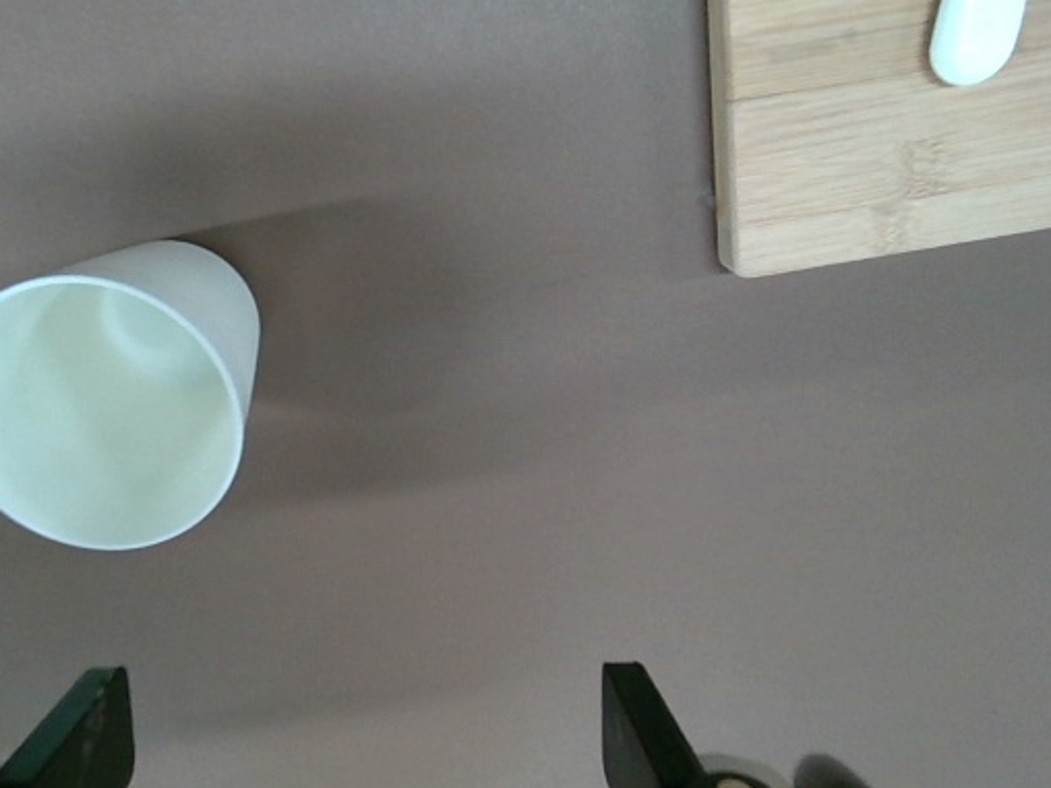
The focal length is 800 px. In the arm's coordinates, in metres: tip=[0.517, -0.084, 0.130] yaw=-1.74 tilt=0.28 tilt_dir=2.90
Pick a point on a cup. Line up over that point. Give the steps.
Cup: pixel (98, 381)
Going straight down, the gripper lands at: (390, 409)
Error right in the picture: about -0.094 m
Error up in the picture: about 0.020 m
Picture right, in the arm's axes = (cos(yaw), sin(yaw)) = (cos(-1.74), sin(-1.74)) = (-0.168, -0.986)
Picture up, in the arm's axes = (-sin(yaw), cos(yaw)) = (0.986, -0.168)
Move = error right * picture right + error up * picture up = -0.094 * (-0.168, -0.986) + 0.020 * (0.986, -0.168) = (0.036, 0.089) m
Target = tip + move = (0.517, -0.084) + (0.036, 0.089) = (0.553, 0.005) m
Distance to move = sqrt(0.036^2 + 0.089^2) = 0.096 m
Lined up before moving (within 0.02 m)? 0.096 >= 0.02, so no
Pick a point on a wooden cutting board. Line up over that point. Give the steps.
Wooden cutting board: pixel (853, 156)
Going straight down, the gripper lands at: (390, 409)
Error right in the picture: about 0.142 m
Error up in the picture: about 0.088 m
Picture right, in the arm's axes = (cos(yaw), sin(yaw)) = (cos(-1.74), sin(-1.74)) = (-0.168, -0.986)
Picture up, in the arm's axes = (-sin(yaw), cos(yaw)) = (0.986, -0.168)
Move = error right * picture right + error up * picture up = 0.142 * (-0.168, -0.986) + 0.088 * (0.986, -0.168) = (0.063, -0.155) m
Target = tip + move = (0.517, -0.084) + (0.063, -0.155) = (0.580, -0.239) m
Distance to move = sqrt(0.063^2 + (-0.155)^2) = 0.167 m
Lined up before moving (within 0.02 m)? 0.167 >= 0.02, so no
